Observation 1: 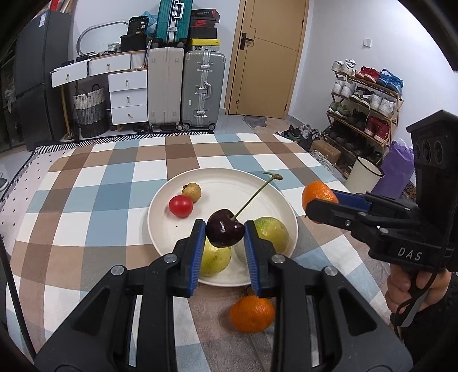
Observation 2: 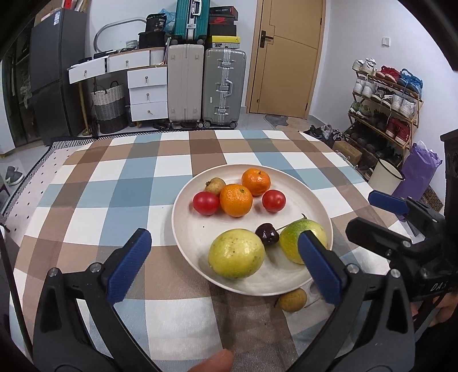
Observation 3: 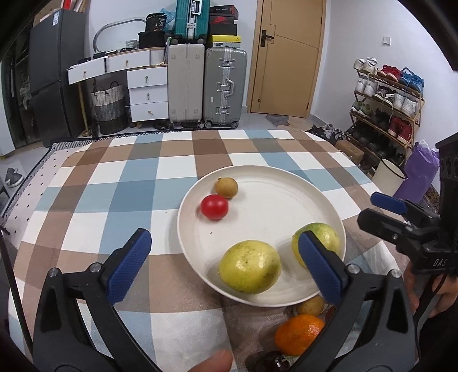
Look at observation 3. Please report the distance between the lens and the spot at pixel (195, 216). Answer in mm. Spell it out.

two hundred thirty-two millimetres

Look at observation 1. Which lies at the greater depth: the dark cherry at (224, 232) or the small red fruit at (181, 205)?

the small red fruit

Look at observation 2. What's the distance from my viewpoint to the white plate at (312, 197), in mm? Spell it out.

two hundred sixty-five millimetres

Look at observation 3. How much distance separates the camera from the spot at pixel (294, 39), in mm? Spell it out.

one thousand seven hundred sixty-five millimetres

